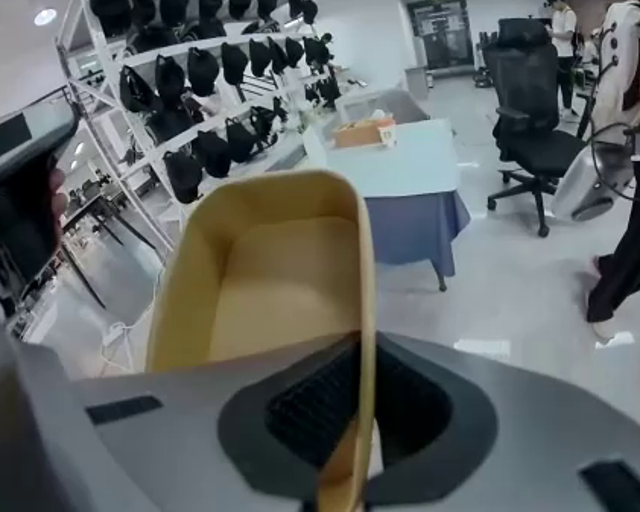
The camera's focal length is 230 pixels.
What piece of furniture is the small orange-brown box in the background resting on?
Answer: A cloth-covered table
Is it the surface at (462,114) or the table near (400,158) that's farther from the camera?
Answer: surface at (462,114)
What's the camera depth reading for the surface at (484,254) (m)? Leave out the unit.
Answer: 1.085
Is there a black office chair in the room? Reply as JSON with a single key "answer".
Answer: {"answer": "yes"}
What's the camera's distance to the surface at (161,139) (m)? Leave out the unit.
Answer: 1.044
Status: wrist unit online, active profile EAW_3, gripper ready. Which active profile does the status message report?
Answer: EAW_3
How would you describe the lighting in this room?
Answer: The room is brightly lit, with light reflecting off the glossy floor.
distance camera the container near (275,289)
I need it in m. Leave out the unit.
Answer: 0.159
